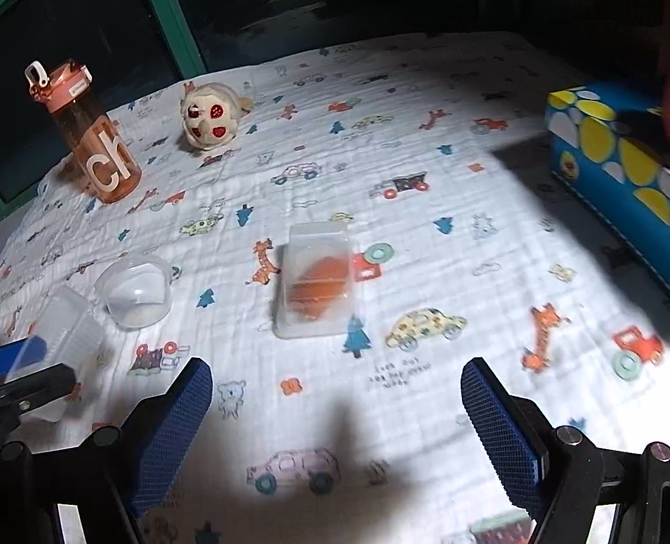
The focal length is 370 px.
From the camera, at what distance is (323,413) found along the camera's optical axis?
203mm

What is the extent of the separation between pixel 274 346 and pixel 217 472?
9.3 centimetres

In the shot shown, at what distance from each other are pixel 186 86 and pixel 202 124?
216 millimetres

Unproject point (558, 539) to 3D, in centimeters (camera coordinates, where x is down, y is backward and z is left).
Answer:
(4.8, -4.2, -4.0)

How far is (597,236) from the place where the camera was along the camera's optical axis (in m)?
0.230

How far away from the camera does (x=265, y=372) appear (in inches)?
9.02

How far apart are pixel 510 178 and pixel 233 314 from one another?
262 millimetres

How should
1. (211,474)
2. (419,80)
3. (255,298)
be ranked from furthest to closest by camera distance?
(419,80)
(255,298)
(211,474)

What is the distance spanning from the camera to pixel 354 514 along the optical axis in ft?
0.520

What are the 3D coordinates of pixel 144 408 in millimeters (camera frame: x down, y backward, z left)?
(38, -85, 52)

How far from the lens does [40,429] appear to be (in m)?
0.226

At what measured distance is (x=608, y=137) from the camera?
0.186 m

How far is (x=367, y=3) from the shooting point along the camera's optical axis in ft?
1.752

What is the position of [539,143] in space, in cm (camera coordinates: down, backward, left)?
(-13.2, -31.8, -21.2)

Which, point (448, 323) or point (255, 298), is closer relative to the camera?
point (448, 323)

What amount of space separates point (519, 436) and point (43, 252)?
0.597 m

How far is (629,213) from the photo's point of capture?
0.638ft

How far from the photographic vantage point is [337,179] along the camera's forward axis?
0.346 m

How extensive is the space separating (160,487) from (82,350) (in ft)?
0.479

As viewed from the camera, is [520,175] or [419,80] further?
[419,80]

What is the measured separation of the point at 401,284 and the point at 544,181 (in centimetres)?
17.1

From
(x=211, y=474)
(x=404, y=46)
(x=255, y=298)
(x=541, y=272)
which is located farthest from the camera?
(x=404, y=46)

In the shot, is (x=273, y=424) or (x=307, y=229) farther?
(x=307, y=229)
